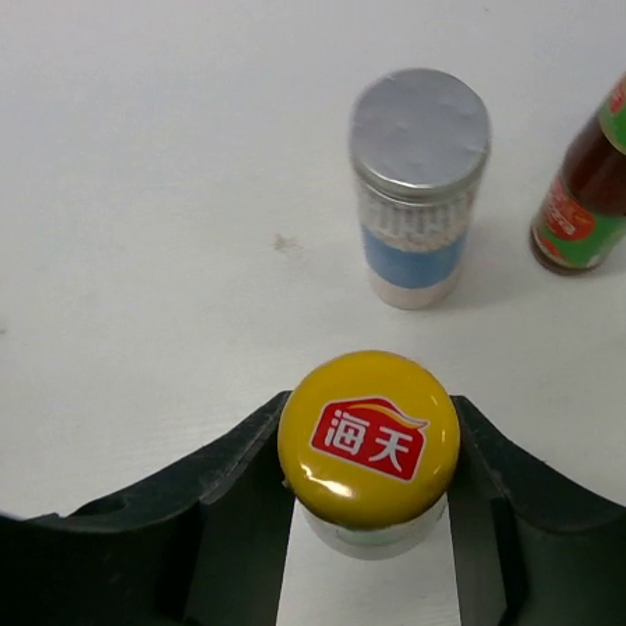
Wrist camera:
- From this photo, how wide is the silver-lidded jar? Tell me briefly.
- The real width of the silver-lidded jar is roughly 5.0 cm.
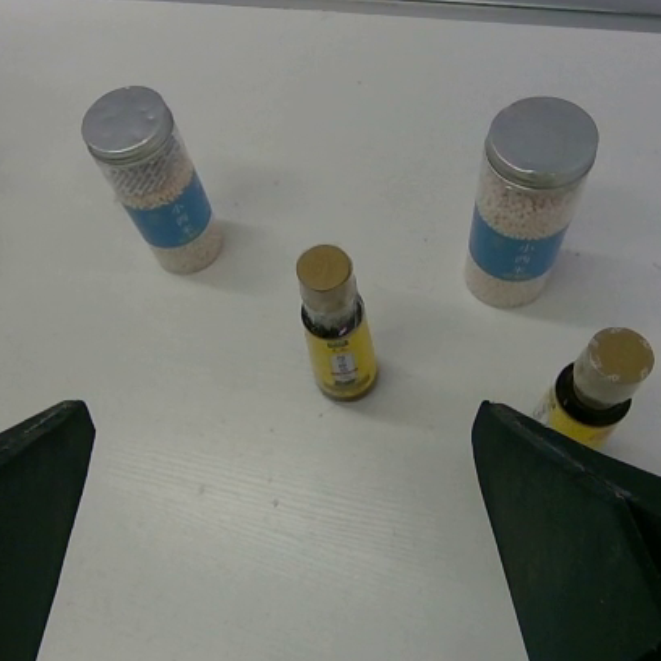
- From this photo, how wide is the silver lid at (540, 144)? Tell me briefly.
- The real width of the silver lid at (540, 144) is roughly 5.6 cm.
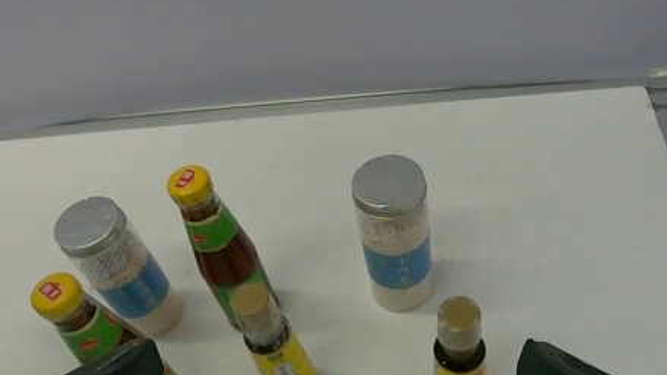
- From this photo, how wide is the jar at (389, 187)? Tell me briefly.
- The real width of the jar at (389, 187) is roughly 5.6 cm.
